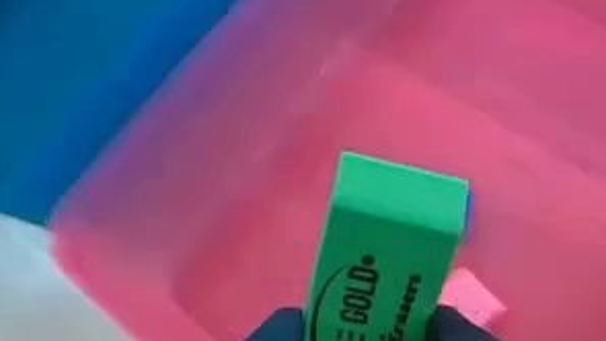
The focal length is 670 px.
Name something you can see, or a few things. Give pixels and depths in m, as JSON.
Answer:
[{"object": "green eraser", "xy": [381, 302], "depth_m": 0.093}]

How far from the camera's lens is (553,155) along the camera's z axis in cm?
27.1

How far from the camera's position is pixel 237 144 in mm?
308

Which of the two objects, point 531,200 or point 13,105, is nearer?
point 531,200

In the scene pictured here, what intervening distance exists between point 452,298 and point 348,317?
15.9cm

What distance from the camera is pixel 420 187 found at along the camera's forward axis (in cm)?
9.2

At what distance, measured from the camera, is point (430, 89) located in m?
0.298

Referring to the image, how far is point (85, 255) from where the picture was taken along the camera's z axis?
0.778ft

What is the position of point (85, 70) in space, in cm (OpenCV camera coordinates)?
(-11.3, -5.1, 35.1)

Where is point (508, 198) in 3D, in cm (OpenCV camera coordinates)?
(8.3, 1.1, 26.7)

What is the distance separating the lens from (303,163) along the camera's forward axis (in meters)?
0.297

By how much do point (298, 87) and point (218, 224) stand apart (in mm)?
75

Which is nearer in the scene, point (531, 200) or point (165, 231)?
point (531, 200)

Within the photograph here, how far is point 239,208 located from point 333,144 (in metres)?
0.050

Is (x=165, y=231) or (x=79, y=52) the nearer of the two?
(x=165, y=231)

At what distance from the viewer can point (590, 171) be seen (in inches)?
10.39

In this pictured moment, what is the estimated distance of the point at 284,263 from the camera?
0.912 feet

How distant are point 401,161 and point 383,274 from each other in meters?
0.197
